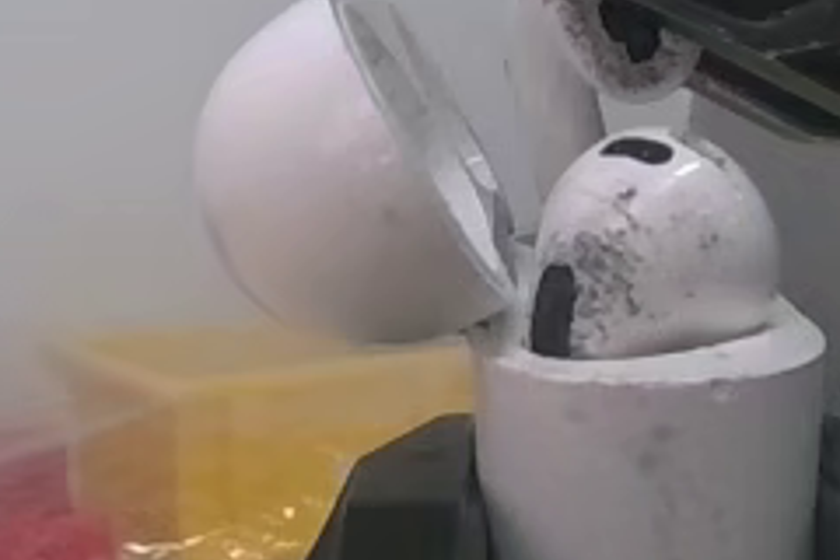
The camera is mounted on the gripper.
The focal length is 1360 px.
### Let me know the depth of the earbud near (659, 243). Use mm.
The camera is 74 millimetres from the earbud near (659, 243).

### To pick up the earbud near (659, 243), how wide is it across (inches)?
Best guess: 0.5 inches.

